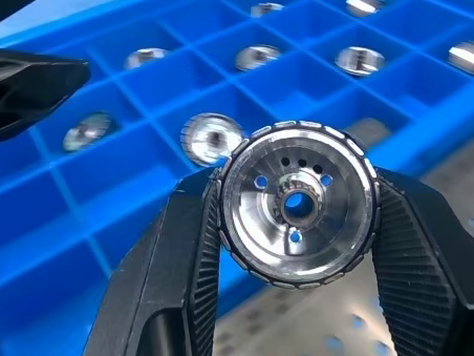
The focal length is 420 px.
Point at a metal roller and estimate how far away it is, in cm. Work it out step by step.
Pixel: (296, 202)
Edge pixels: (299, 122), (299, 287)
Size in the image = 287 − 122 = 165 px
Actual size ≈ 3.5 cm
Distance = focal length × actual size ÷ size in the image = 420 × 3.5 ÷ 165 = 8.9 cm
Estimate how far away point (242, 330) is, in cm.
16.9
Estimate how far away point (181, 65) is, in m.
0.29
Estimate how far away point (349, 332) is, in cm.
18.9
